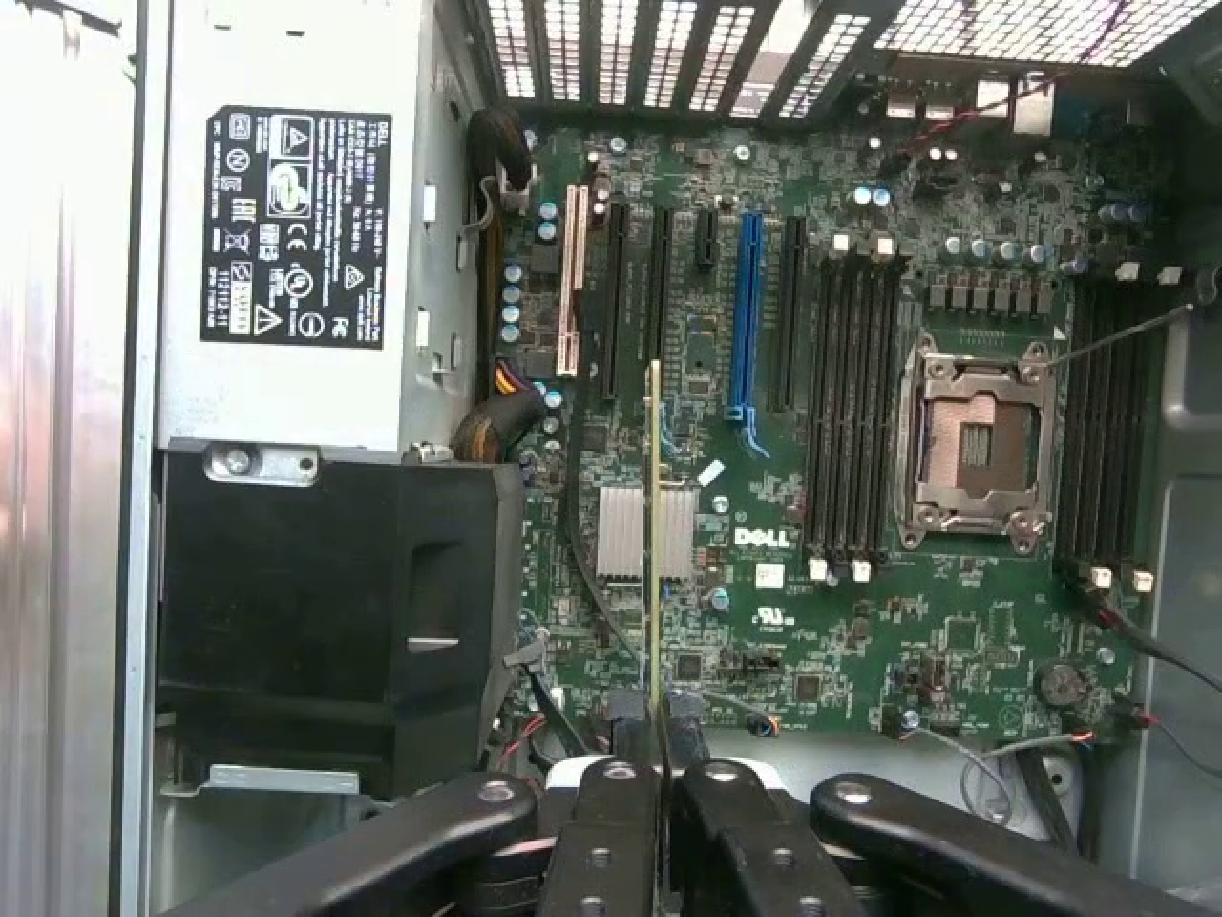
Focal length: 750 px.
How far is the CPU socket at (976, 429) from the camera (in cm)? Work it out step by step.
Physical size ~ 8.5 cm
Endpoints: (972, 534), (979, 358)
Size in the image = sqrt((979 - 972)**2 + (534 - 358)**2) = 176 px
Distance = focal length * physical size / size in the image = 750 * 8.5 / 176 = 36.2 cm
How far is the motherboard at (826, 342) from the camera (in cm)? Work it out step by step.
Physical size ~ 29.0 cm
Endpoints: (815, 729), (833, 129)
Size in the image = sqrt((833 - 815)**2 + (729 - 129)**2) = 600 px
Distance = focal length * physical size / size in the image = 750 * 29.0 / 600 = 36.2 cm
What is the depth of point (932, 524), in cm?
35.8
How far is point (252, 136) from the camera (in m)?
0.205
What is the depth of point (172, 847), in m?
0.236
